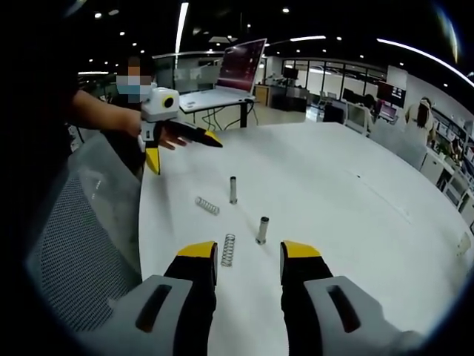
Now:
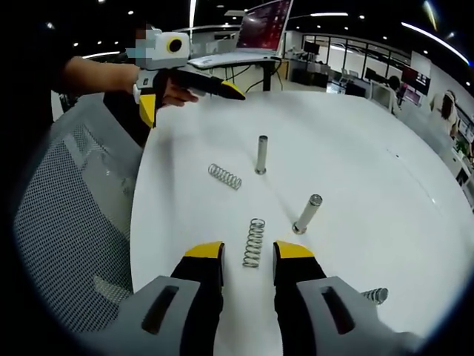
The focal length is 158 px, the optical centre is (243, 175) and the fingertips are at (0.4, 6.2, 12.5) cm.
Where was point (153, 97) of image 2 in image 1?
[156, 150]
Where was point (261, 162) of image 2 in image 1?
[233, 195]
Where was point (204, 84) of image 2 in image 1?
[191, 133]
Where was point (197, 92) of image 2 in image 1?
[185, 139]
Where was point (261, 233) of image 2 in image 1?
[232, 244]
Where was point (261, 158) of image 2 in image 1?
[233, 192]
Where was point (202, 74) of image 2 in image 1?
[189, 125]
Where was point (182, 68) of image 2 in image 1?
[174, 119]
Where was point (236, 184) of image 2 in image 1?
[216, 211]
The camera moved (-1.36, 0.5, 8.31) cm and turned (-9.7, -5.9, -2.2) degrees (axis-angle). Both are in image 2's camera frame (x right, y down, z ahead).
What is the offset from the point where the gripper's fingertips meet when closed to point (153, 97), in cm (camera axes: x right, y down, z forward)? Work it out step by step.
Same point in image 1: (156, 150)
Lens distortion: too large to triangulate
Depth by eye: about 14.2 cm
Right of the camera: about -10.3 cm
Down from the camera: about -8.8 cm
From the fingertips = (right, down, depth) - fingertips = (-10.3, -8.8, 14.2) - (0.4, 6.2, 12.5) = (-10.7, -15.0, 1.7) cm
Is that point where the fingertips would close? no
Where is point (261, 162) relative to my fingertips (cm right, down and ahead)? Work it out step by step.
Same point in image 1: (233, 195)
Lens distortion: small
With the camera's turn undone = (233, 195) rotated by (9.7, 5.9, 2.2) degrees = (249, 168)
Parallax in x = 249 - 261 = -12 px
Pixels from centre = 249 - 243 = 6 px
Depth = (focal length * move right - pixels from centre * move ahead) / parallax = (158 * (-1.36) - 6 * 8.31) / (-12) = (-214.88 - 49.86) / (-12) = -264.74 / (-12) = 22.1 cm
Right of the camera = (x - centre x) * depth / focal length = (261 - 243) * 22.1 / 158 = 2.5 cm
Down from the camera = (y - centre y) * depth / focal length = (162 - 175) * 22.1 / 158 = -1.8 cm
From the fingertips = (right, down, depth) - fingertips = (2.5, -1.8, 22.1) - (0.4, 6.2, 12.5) = (2.1, -8.0, 9.6) cm
Is that point where the fingertips would close? no
